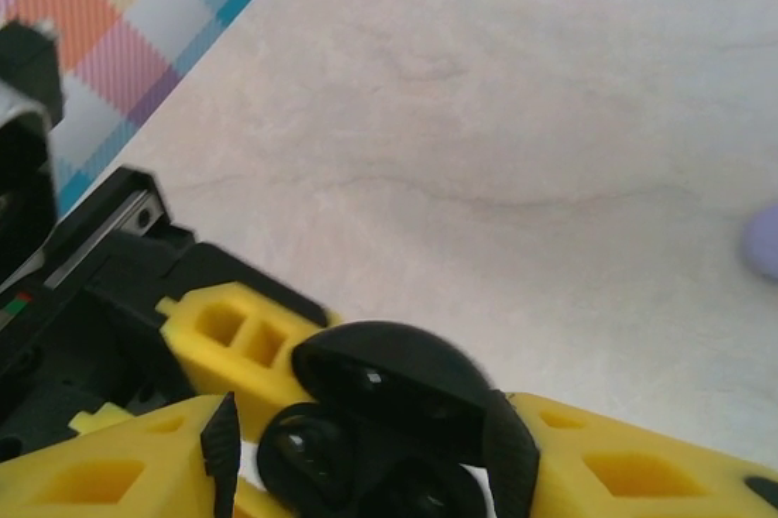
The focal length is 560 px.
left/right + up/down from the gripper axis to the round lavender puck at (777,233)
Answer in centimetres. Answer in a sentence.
The gripper should go 24 cm to the right and 8 cm down.

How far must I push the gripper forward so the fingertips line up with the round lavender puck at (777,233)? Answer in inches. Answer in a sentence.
The approach depth from the fingertips to the round lavender puck at (777,233) is about 8 in.

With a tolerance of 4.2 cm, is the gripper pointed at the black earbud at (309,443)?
Yes

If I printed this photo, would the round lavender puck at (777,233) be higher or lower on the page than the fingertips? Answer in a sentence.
The round lavender puck at (777,233) is higher in the photo.

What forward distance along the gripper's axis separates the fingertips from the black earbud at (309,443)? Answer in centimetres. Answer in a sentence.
Ignoring sideways offset, the black earbud at (309,443) is ahead of the fingertips along the gripper's axis by 1 cm.

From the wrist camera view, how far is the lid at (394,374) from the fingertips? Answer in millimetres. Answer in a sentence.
The distance separating the lid at (394,374) from the fingertips is 16 mm.

